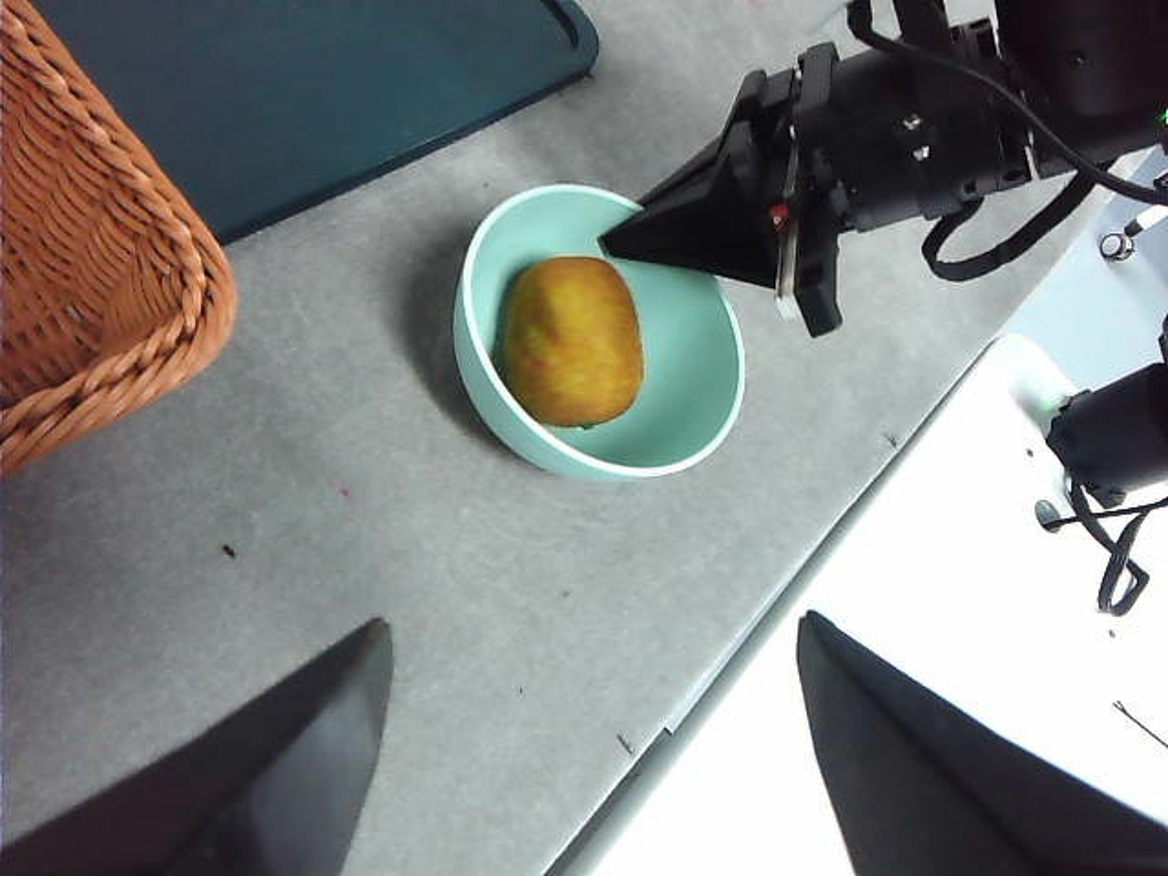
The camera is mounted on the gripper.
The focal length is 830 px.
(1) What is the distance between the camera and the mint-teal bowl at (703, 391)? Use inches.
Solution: 13.2 inches
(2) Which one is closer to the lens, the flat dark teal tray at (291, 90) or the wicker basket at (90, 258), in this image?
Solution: the wicker basket
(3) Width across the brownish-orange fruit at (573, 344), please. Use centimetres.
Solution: 5.6 centimetres
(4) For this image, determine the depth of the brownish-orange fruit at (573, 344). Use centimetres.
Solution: 31.5 centimetres
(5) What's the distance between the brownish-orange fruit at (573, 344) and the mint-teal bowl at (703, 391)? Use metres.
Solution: 0.058 metres
